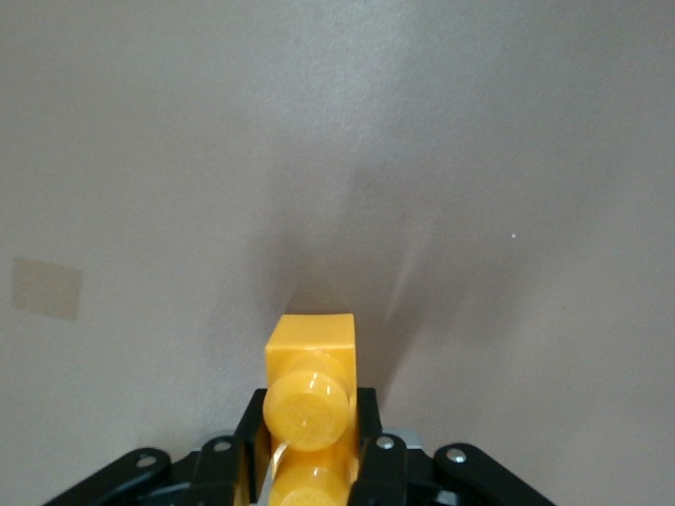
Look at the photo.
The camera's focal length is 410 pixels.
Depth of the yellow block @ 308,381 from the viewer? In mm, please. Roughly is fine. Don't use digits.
one hundred twenty-two millimetres
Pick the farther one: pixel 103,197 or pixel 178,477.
pixel 103,197
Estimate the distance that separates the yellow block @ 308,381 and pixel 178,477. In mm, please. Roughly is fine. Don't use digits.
forty-three millimetres
